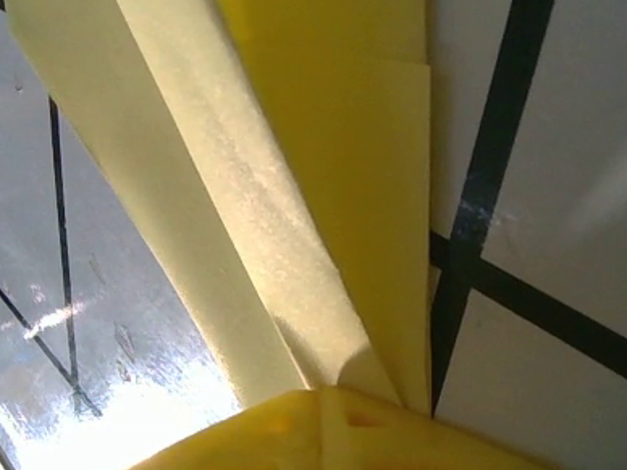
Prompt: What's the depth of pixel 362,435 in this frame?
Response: That's 0.08 m.

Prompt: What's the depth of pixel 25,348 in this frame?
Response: That's 0.21 m.

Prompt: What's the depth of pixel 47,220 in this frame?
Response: That's 0.16 m.

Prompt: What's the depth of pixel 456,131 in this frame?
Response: That's 0.07 m.

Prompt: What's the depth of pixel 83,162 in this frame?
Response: That's 0.13 m.

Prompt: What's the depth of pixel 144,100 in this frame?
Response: That's 0.10 m.

